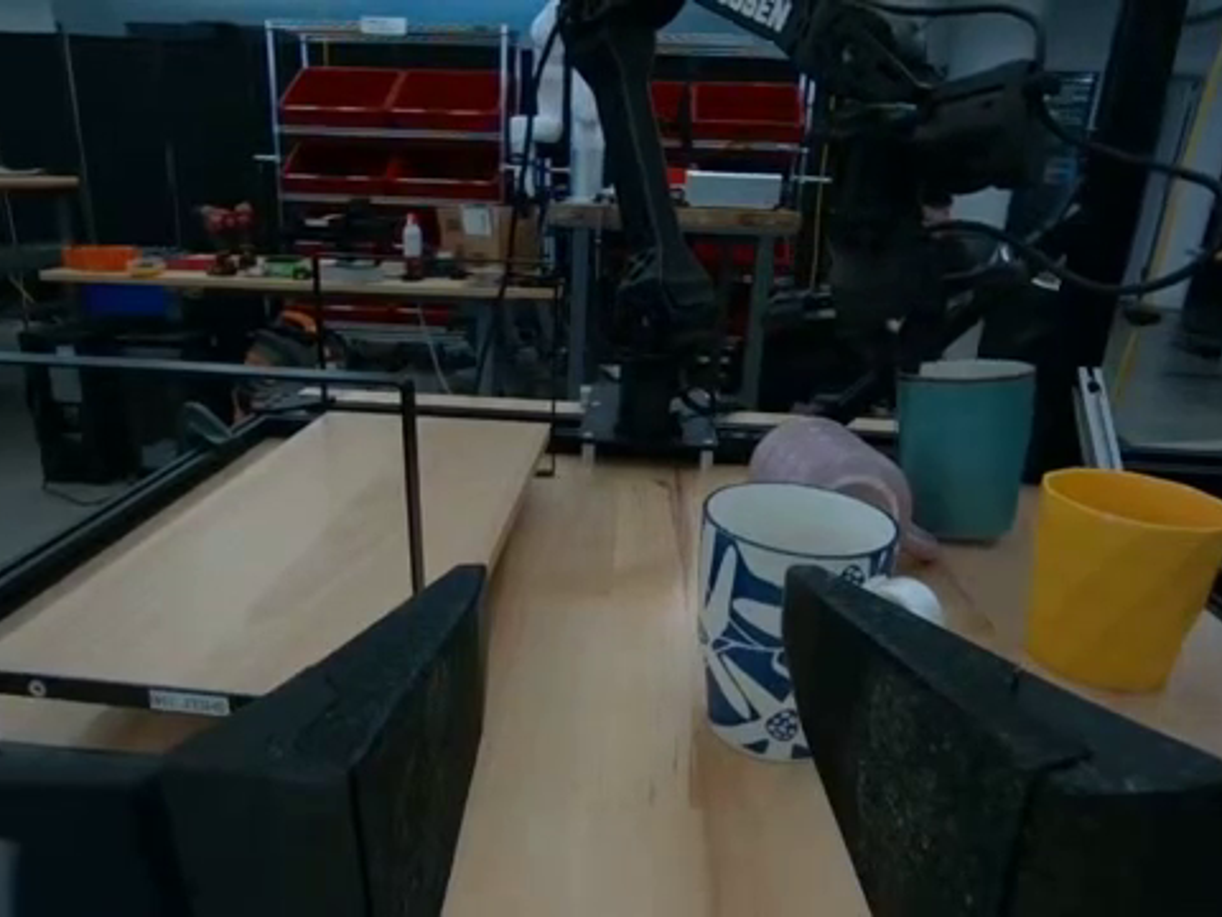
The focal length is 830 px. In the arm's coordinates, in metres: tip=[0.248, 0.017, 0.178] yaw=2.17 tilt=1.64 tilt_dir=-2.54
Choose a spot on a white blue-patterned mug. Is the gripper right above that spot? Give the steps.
White blue-patterned mug: pixel (777, 526)
Spot straight below the gripper: below the image
Gap right in the image ≈ 0.081 m
Gap up in the image ≈ 0.239 m
Image right, in the arm's axes = (cos(yaw), sin(yaw)) = (cos(2.17), sin(2.17)) = (-0.564, 0.826)
Image up, in the arm's axes = (-sin(yaw), cos(yaw)) = (-0.826, -0.564)
Move = gap right · image right + gap up · image up = 0.081 · (-0.564, 0.826) + 0.239 · (-0.826, -0.564) = (-0.243, -0.068) m
New position = tip + move = (0.248, 0.017) + (-0.243, -0.068) = (0.005, -0.051) m
Length of the move = √((-0.243)² + (-0.068)²) = 0.252 m
Lined up (within 0.02 m)? 0.252 ≥ 0.02, so no
